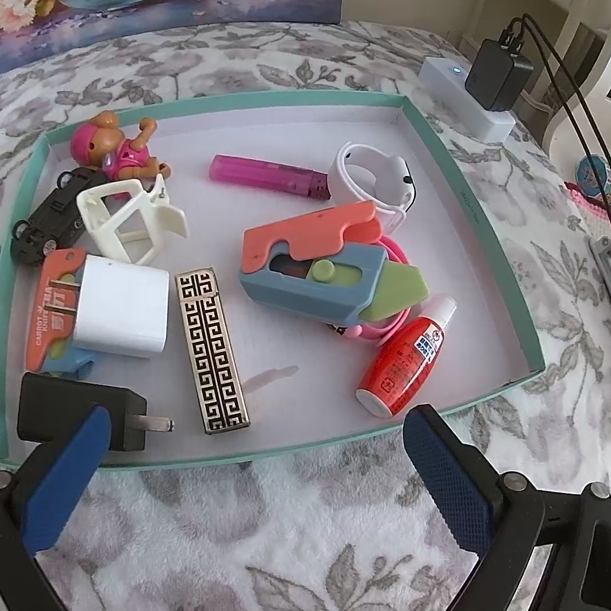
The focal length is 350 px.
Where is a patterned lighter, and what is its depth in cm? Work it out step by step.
Position in the image: (223, 408)
Endpoints: (189, 355), (230, 346)
Size in pixels = sqrt((230 - 189)^2 + (355 - 346)^2) = 42 px
Physical size: about 1.9 cm
Depth = focal length * physical size / size in pixels = 350 * 1.9 / 42 = 15.8 cm
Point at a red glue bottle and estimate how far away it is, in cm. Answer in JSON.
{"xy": [405, 362], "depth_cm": 15.4}
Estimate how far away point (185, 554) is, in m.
0.14
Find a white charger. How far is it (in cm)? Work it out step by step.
Position in the image: (120, 315)
Endpoints: (115, 353), (132, 264)
Size in pixels = sqrt((132 - 115)^2 + (353 - 264)^2) = 91 px
Physical size: about 4.2 cm
Depth = focal length * physical size / size in pixels = 350 * 4.2 / 91 = 16.2 cm
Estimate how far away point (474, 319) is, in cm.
18.4
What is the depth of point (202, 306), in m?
0.17
